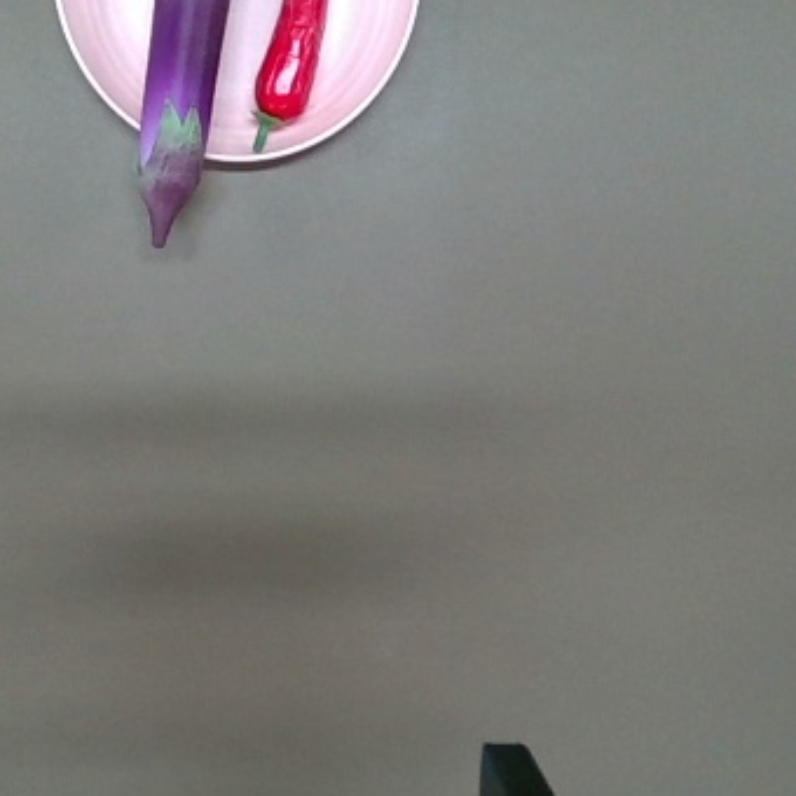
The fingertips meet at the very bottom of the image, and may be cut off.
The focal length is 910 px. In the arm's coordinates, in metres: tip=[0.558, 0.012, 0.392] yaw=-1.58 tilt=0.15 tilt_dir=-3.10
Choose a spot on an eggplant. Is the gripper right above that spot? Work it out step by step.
Eggplant: pixel (176, 113)
Spot straight below the gripper: (252, 366)
Offset right in the picture ≈ -0.034 m
Offset up in the picture ≈ 0.142 m
Picture right, in the arm's axes = (cos(yaw), sin(yaw)) = (cos(-1.58), sin(-1.58)) = (-0.009, -1.000)
Picture up, in the arm's axes = (-sin(yaw), cos(yaw)) = (1.000, -0.009)
Move = offset right · picture right + offset up · picture up = -0.034 · (-0.009, -1.000) + 0.142 · (1.000, -0.009) = (0.142, 0.033) m
Target = tip + move = (0.558, 0.012) + (0.142, 0.033) = (0.700, 0.045) m
Distance to move = √(0.142² + 0.033²) = 0.146 m
Lined up (within 0.02 m)? 0.146 ≥ 0.02, so no
